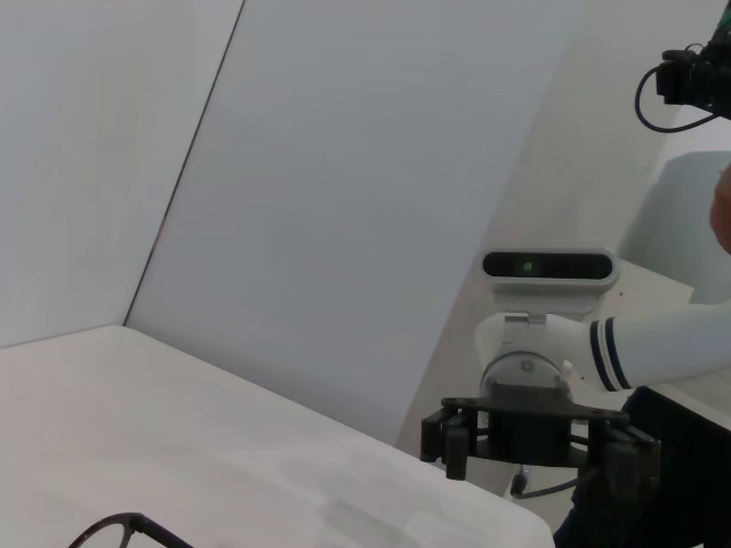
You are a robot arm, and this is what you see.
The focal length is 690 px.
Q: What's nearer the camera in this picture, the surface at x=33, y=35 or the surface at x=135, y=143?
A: the surface at x=33, y=35
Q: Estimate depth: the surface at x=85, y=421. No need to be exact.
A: 59 centimeters
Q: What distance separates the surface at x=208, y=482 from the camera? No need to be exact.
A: 57 centimeters
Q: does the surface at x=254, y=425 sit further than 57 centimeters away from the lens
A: yes
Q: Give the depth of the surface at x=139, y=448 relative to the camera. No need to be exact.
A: 58 centimeters
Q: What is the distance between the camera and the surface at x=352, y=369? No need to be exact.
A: 87 centimeters
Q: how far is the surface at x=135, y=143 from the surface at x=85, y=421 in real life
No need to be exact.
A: 31 centimeters
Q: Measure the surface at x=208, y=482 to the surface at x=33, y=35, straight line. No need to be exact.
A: 38 centimeters
